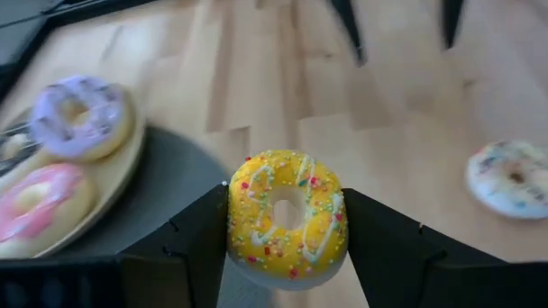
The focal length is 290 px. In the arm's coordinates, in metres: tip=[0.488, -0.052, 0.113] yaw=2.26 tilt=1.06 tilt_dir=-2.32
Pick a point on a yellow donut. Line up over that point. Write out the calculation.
Yellow donut: at (290, 259)
Spot straight below the gripper: (289, 199)
Gap right in the picture ≈ 0.001 m
Gap up in the picture ≈ -0.027 m
Picture right, in the arm's axes = (cos(yaw), sin(yaw)) = (cos(2.26), sin(2.26)) = (-0.636, 0.772)
Picture up, in the arm's axes = (-sin(yaw), cos(yaw)) = (-0.772, -0.636)
Move = gap right × picture right + gap up × picture up = 0.001 × (-0.636, 0.772) + (-0.027) × (-0.772, -0.636) = (0.020, 0.018) m
Goal = tip + move = (0.488, -0.052) + (0.020, 0.018) = (0.508, -0.034) m
Distance to move = √(0.020² + 0.018²) = 0.027 m
Lined up already (within 0.02 m)? 0.027 ≥ 0.02, so no
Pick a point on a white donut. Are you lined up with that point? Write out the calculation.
White donut: at (506, 171)
Spot straight below the gripper: (289, 199)
Gap right in the picture ≈ 0.118 m
Gap up in the picture ≈ 0.041 m
Picture right, in the arm's axes = (cos(yaw), sin(yaw)) = (cos(2.26), sin(2.26)) = (-0.636, 0.772)
Picture up, in the arm's axes = (-sin(yaw), cos(yaw)) = (-0.772, -0.636)
Move = gap right × picture right + gap up × picture up = 0.118 × (-0.636, 0.772) + 0.041 × (-0.772, -0.636) = (-0.107, 0.065) m
Goal = tip + move = (0.488, -0.052) + (-0.107, 0.065) = (0.381, 0.013) m
Distance to move = √((-0.107)² + 0.065²) = 0.125 m
Lined up (within 0.02 m)? 0.125 ≥ 0.02, so no
